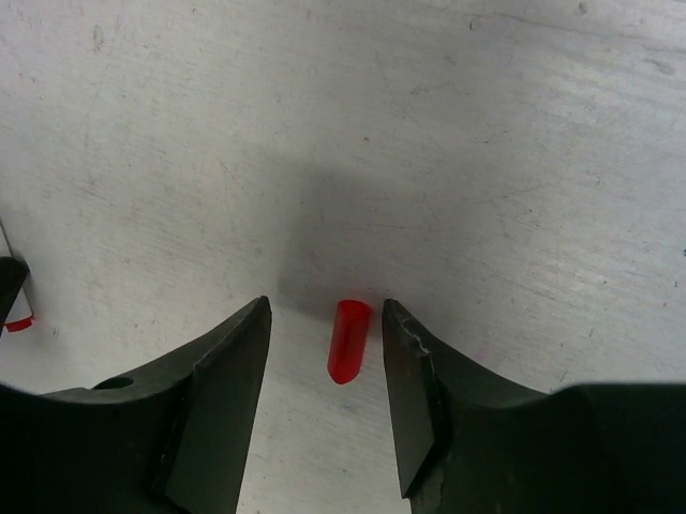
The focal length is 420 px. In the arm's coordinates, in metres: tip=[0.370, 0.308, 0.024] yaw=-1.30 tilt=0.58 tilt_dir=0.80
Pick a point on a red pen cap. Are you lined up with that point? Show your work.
Red pen cap: pixel (354, 315)
Where the gripper would land: (332, 301)
Error right in the picture ≈ 0.011 m
Error up in the picture ≈ -0.001 m
Picture right, in the arm's axes = (cos(yaw), sin(yaw)) = (cos(-1.30), sin(-1.30)) = (0.267, -0.964)
Picture up, in the arm's axes = (-sin(yaw), cos(yaw)) = (0.964, 0.267)
Move = error right × picture right + error up × picture up = 0.011 × (0.267, -0.964) + (-0.001) × (0.964, 0.267) = (0.002, -0.011) m
Target = tip + move = (0.370, 0.308) + (0.002, -0.011) = (0.372, 0.297) m
Distance to move = √(0.002² + (-0.011)²) = 0.011 m
Lined up (within 0.02 m)? 0.011 < 0.02, so yes
